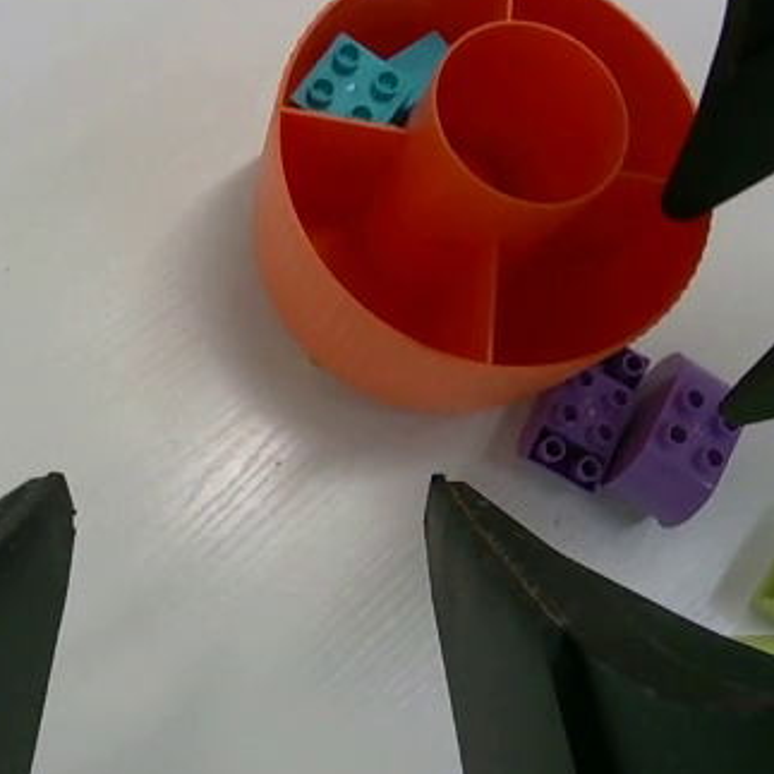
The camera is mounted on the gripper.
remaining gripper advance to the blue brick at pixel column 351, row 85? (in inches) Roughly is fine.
8 in.
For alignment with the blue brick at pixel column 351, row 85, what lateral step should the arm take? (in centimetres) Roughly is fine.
3 cm right.
